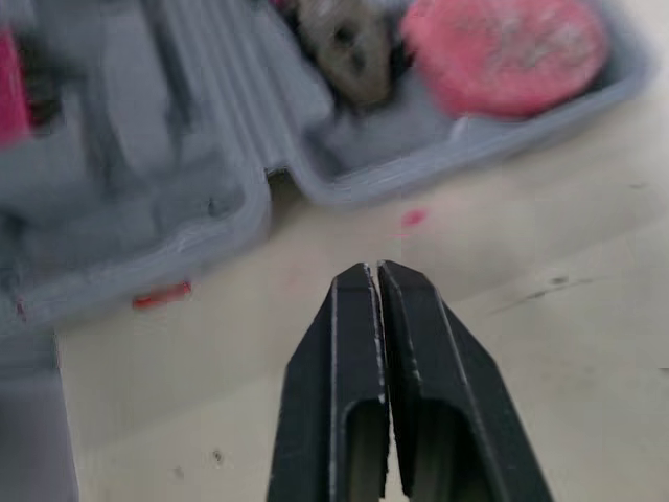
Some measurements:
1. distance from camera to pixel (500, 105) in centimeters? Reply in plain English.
The camera sees pixel (500, 105) at a depth of 12.7 centimetres.
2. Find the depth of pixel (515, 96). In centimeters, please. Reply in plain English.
Looking through the camera, pixel (515, 96) is about 12.7 centimetres away.
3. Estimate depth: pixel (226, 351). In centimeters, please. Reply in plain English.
The distance between the camera and pixel (226, 351) comes out to 12.5 centimetres.
